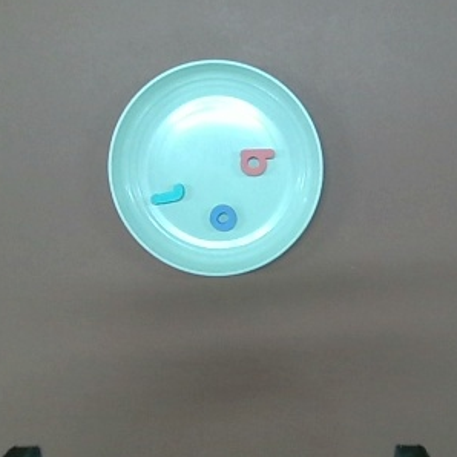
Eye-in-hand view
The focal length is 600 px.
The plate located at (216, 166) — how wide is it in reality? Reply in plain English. The width across the plate located at (216, 166) works out to 196 millimeters.
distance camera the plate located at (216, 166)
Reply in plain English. The camera is separated from the plate located at (216, 166) by 566 millimeters.
